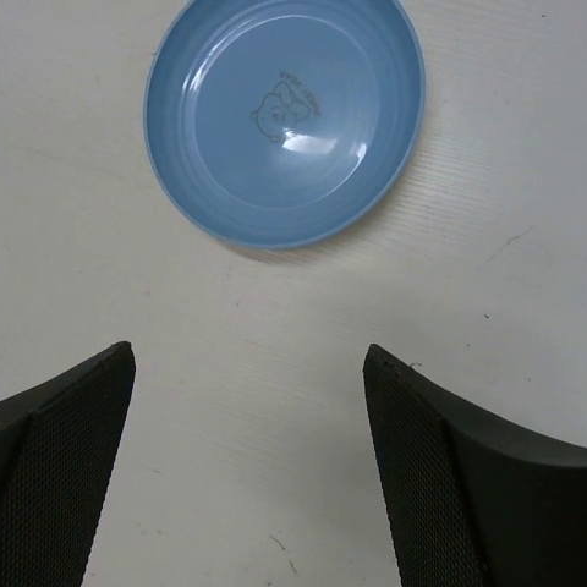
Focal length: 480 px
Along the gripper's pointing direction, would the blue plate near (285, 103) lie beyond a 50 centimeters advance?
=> no
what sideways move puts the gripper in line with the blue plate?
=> 1.7 centimeters to the right
